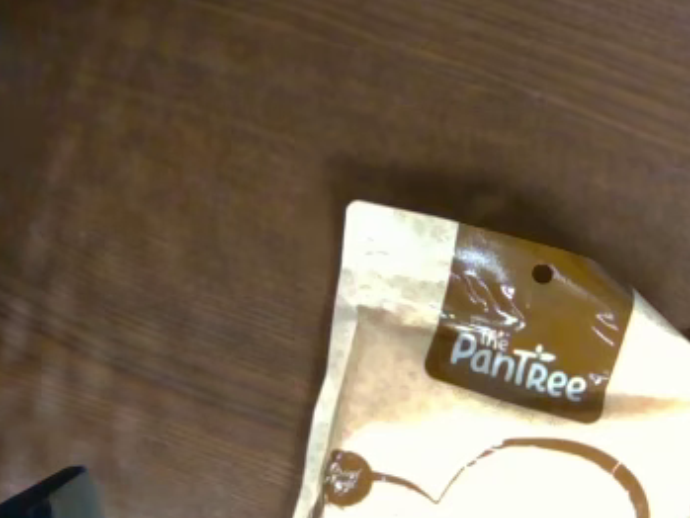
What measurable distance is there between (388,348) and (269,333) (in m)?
0.05

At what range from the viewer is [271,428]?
0.28 metres

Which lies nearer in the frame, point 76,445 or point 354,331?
point 354,331

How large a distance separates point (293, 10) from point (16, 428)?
21.7cm

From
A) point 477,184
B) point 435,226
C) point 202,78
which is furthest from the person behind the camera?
point 202,78

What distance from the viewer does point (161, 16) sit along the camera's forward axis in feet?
0.96

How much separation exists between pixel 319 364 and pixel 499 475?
0.09 m

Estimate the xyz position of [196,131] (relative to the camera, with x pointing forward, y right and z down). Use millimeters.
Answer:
(289, -63, -55)

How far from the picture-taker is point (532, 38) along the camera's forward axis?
0.884 ft

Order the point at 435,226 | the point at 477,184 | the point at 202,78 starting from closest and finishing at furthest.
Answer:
the point at 435,226 → the point at 477,184 → the point at 202,78

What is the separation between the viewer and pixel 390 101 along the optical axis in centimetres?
27.7

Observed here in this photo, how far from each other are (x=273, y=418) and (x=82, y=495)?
18.5 centimetres

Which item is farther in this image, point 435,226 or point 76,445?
point 76,445

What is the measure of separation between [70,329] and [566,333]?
8.23 inches

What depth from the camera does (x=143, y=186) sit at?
291 millimetres

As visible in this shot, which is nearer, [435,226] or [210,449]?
[435,226]

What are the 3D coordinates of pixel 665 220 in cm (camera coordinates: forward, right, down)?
(25.7, 13.5, -1.6)

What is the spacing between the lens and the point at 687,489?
0.739 ft

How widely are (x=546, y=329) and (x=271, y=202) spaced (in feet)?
0.42

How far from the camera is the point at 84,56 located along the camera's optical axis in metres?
0.30

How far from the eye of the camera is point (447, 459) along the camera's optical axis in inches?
9.72

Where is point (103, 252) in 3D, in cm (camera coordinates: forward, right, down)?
(29.2, -10.3, -0.3)

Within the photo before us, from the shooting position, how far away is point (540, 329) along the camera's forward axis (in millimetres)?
236
